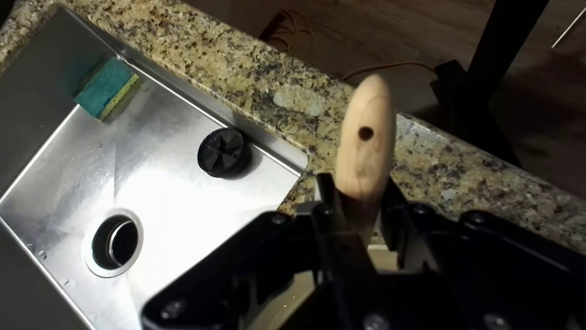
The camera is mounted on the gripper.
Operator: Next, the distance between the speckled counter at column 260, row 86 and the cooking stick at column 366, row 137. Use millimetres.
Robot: Close to 285 mm.
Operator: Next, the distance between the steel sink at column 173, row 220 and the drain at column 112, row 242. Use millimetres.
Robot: Close to 121 mm.
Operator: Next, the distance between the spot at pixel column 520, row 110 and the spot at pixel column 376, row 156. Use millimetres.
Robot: Close to 1244 mm.
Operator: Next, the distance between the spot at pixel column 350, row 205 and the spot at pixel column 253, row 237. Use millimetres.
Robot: Close to 54 mm.
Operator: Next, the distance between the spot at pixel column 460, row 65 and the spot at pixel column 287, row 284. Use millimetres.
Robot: Close to 1203 mm.
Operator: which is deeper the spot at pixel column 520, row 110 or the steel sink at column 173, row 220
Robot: The spot at pixel column 520, row 110 sits farther back.
